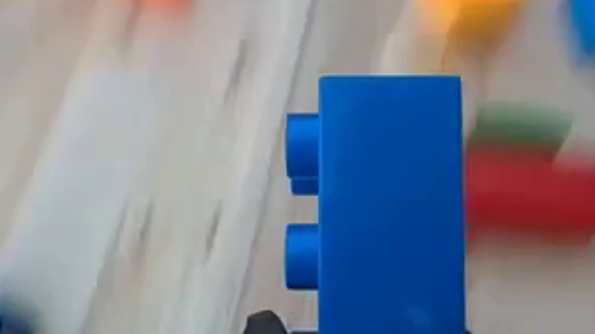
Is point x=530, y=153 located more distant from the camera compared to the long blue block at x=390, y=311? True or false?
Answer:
true
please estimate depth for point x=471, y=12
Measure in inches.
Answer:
10.3 in
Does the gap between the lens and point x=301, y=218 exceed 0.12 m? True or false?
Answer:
true
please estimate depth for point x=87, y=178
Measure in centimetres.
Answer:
25.7 cm
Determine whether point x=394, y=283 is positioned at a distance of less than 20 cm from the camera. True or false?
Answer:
true
